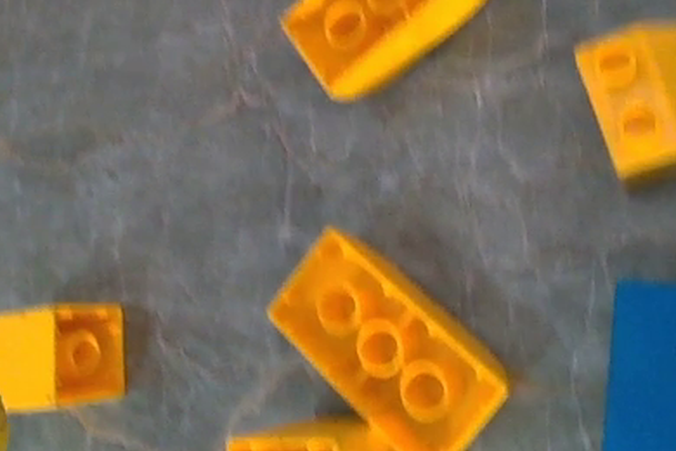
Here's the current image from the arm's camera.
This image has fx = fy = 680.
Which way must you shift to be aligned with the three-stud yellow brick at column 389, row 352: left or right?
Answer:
right
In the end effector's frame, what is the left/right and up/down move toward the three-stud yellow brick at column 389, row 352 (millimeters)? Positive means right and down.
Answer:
(11, 52)
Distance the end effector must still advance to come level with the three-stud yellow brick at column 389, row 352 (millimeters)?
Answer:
73
